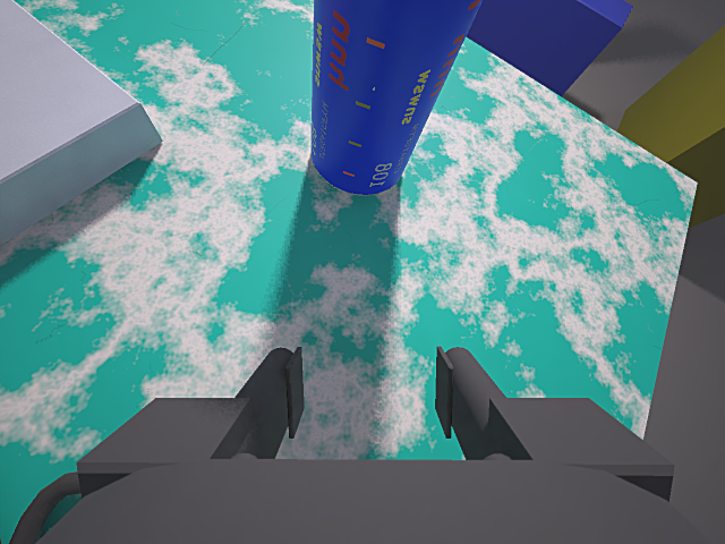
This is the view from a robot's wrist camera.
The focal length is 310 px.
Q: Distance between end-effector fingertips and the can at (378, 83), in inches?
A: 3.9 inches.
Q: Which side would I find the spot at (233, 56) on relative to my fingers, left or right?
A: Left.
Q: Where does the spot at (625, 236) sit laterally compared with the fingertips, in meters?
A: Right: 0.160 meters.
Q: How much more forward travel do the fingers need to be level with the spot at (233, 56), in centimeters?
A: 10.1 centimeters.
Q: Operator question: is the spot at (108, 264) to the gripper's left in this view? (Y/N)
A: Y.
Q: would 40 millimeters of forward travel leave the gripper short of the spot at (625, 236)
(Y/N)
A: Y.
